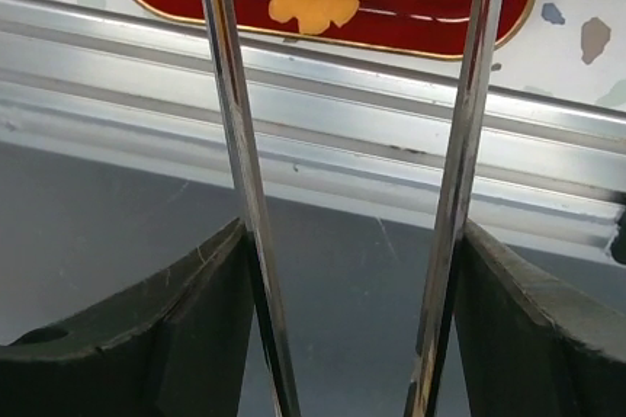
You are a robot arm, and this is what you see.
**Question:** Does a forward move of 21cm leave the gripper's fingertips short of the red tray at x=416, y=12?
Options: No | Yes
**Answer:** No

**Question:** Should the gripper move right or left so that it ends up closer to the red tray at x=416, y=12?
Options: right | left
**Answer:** right

